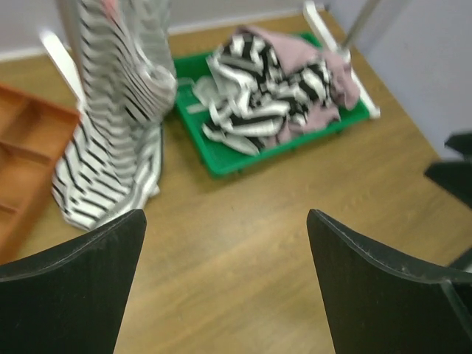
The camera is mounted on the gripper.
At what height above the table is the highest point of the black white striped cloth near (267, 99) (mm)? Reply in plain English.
Its top is 128 millimeters up.
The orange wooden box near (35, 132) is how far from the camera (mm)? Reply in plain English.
475 millimeters from the camera.
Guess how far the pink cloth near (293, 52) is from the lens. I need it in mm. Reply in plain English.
Roughly 547 millimeters.
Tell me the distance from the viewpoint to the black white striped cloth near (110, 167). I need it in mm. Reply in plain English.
It's roughly 455 millimeters from the lens.
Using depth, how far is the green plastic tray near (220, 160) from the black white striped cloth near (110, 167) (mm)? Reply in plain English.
I get 191 millimeters.
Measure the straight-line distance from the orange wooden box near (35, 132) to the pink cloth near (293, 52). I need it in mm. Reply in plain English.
approx 476 millimeters
